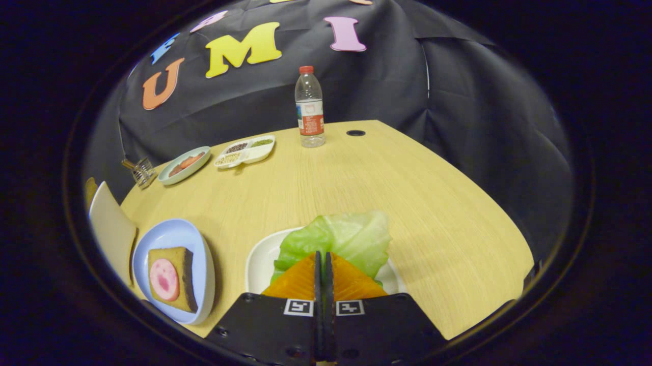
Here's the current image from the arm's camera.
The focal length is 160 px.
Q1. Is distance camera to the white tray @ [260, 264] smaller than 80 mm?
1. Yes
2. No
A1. 2. No

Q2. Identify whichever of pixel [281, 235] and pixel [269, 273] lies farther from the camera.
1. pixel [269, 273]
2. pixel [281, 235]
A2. 2. pixel [281, 235]

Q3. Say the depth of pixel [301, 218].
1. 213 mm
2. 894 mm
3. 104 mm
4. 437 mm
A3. 1. 213 mm

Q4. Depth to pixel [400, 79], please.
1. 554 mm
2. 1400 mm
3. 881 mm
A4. 1. 554 mm

